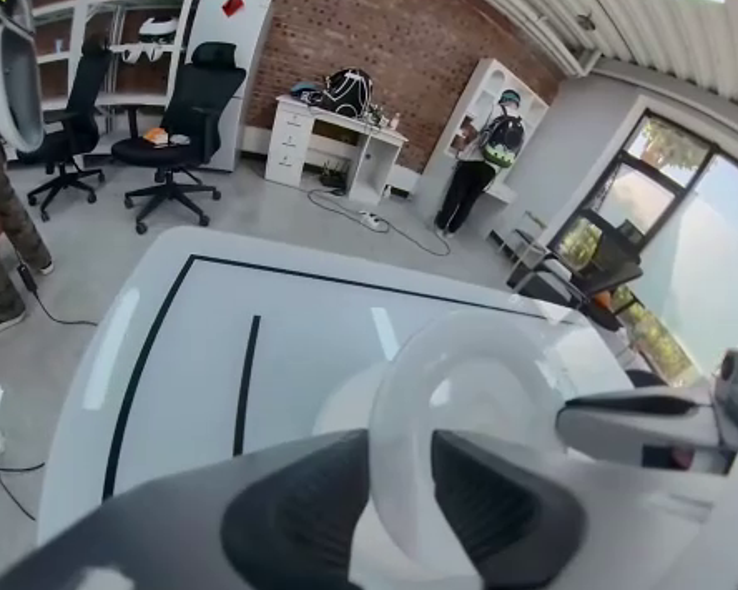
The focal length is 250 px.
Q: Who's closer to the camera, pixel (459, 270) or pixel (240, 290)?
A: pixel (240, 290)
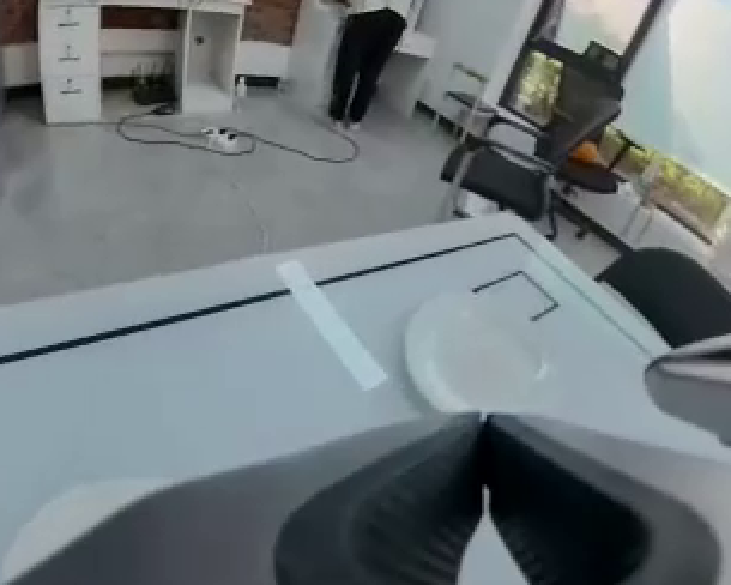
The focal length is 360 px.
Q: Who's closer to the camera, pixel (377, 224) or pixel (523, 87)?
A: pixel (377, 224)
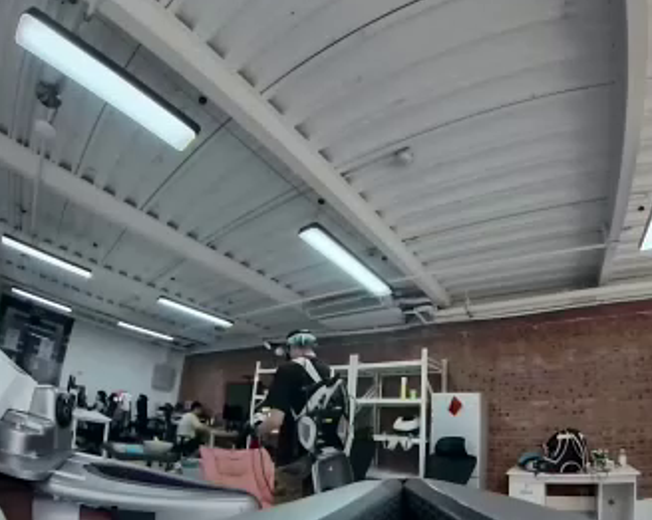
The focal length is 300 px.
Q: Who's closer to the camera, pixel (169, 338) or pixel (223, 304)?
A: pixel (223, 304)
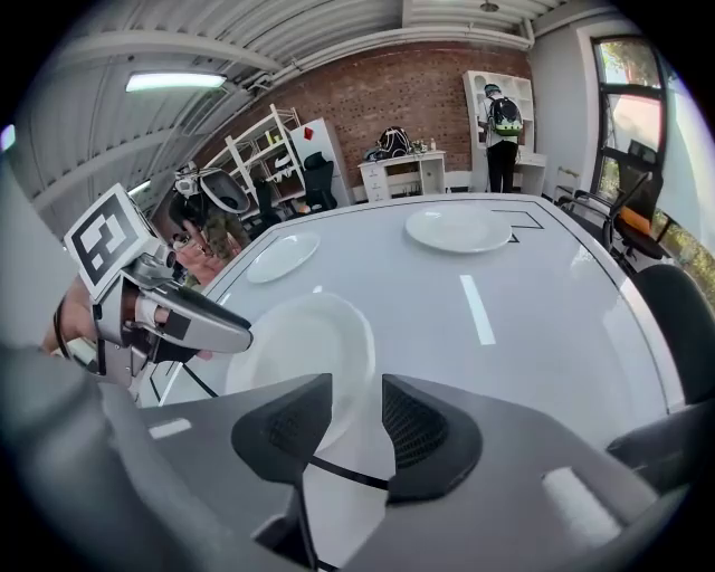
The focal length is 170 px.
Q: Who's closer to the camera, pixel (382, 150) or pixel (298, 183)?
A: pixel (382, 150)
